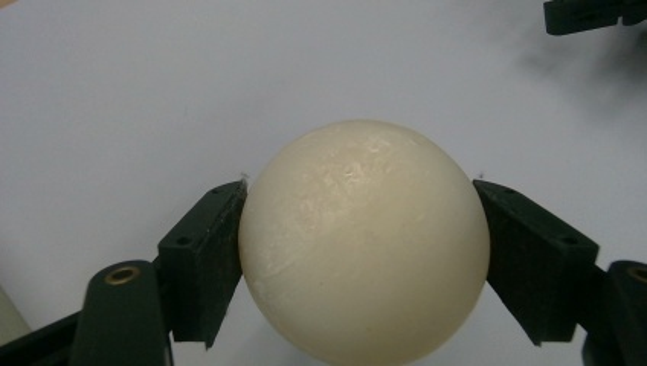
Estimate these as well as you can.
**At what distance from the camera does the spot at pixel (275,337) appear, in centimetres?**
16.3 cm

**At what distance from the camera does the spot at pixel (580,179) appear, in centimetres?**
20.5 cm

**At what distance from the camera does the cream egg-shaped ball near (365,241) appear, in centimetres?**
7.3 cm

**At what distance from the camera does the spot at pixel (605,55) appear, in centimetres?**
25.3 cm

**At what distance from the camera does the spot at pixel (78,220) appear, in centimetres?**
19.0 cm

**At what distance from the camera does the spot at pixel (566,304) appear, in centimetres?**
6.8 cm

